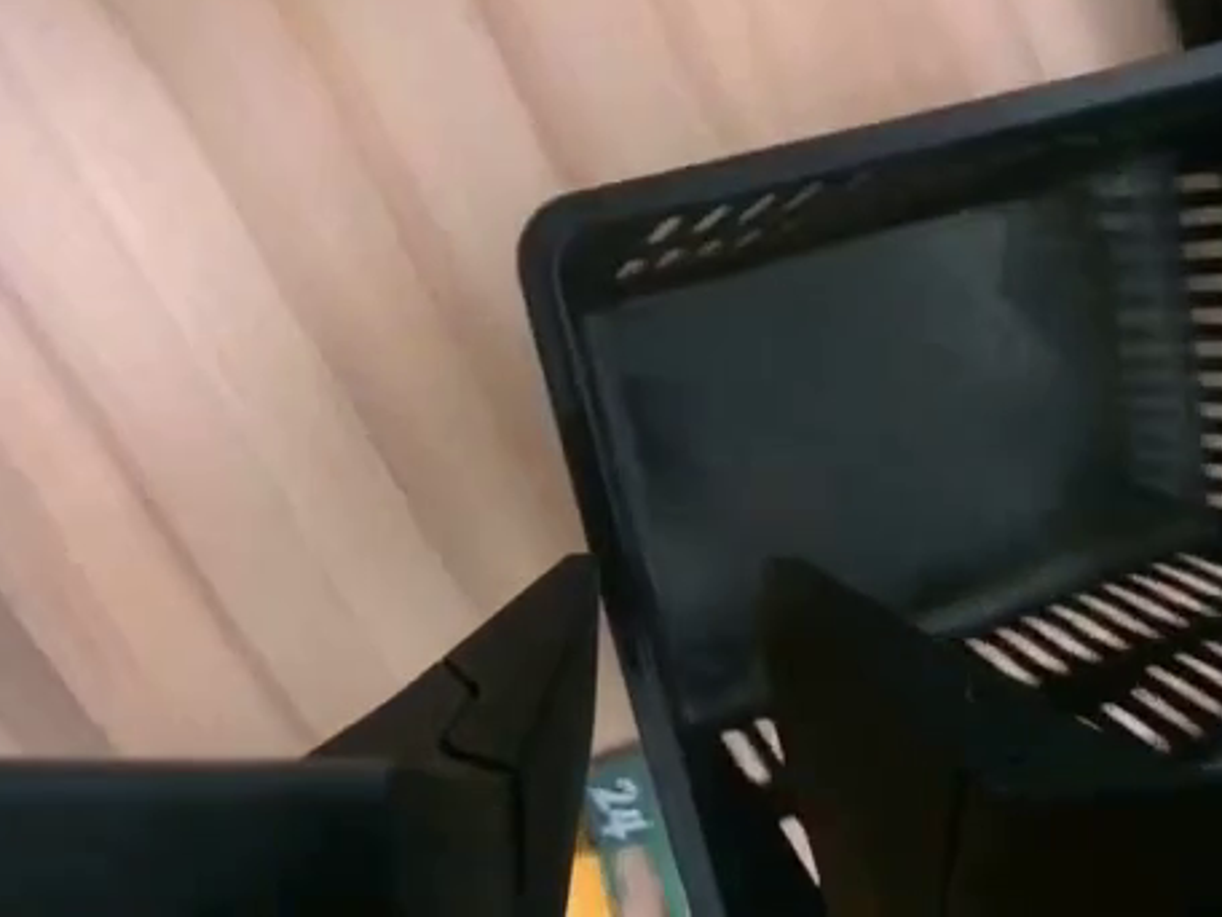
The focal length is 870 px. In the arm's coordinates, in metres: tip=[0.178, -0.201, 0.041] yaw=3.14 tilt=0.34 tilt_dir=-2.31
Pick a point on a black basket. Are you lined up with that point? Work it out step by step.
Black basket: at (1016, 352)
Going straight down, the gripper lands at: (604, 508)
Gap right in the picture ≈ 0.088 m
Gap up in the picture ≈ 0.029 m
Picture right, in the arm's axes = (cos(yaw), sin(yaw)) = (cos(3.14), sin(3.14)) = (-1.000, 0.002)
Picture up, in the arm's axes = (-sin(yaw), cos(yaw)) = (-0.002, -1.000)
Move = gap right × picture right + gap up × picture up = 0.088 × (-1.000, 0.002) + 0.029 × (-0.002, -1.000) = (-0.088, -0.029) m
Target = tip + move = (0.178, -0.201) + (-0.088, -0.029) = (0.090, -0.230) m
Distance to move = √((-0.088)² + (-0.029)²) = 0.093 m
Lined up (within 0.02 m)? 0.093 ≥ 0.02, so no
